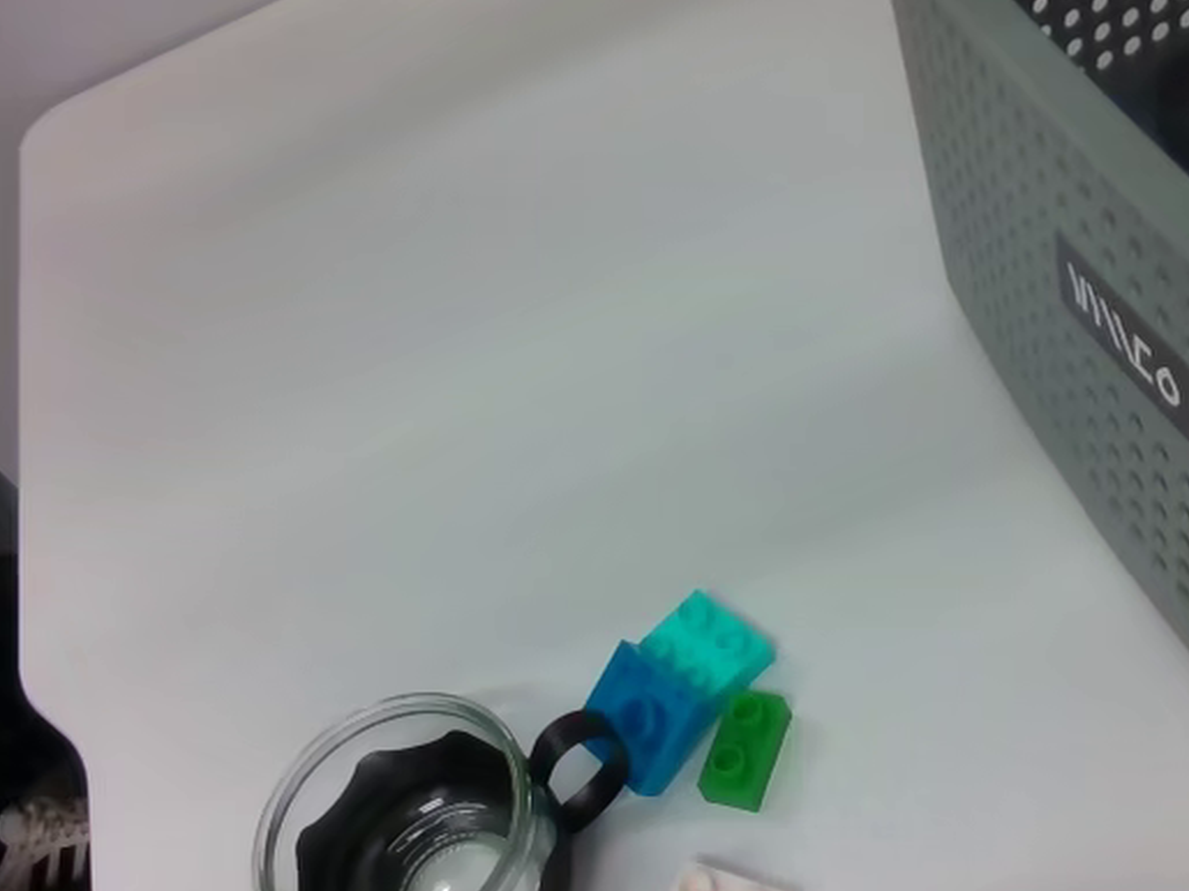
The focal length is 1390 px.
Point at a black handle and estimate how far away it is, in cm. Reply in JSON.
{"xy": [578, 728], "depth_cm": 36.3}
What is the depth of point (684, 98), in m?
0.576
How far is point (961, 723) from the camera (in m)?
0.370
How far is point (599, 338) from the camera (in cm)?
50.4
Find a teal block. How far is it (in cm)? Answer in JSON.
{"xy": [705, 642], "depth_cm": 40.0}
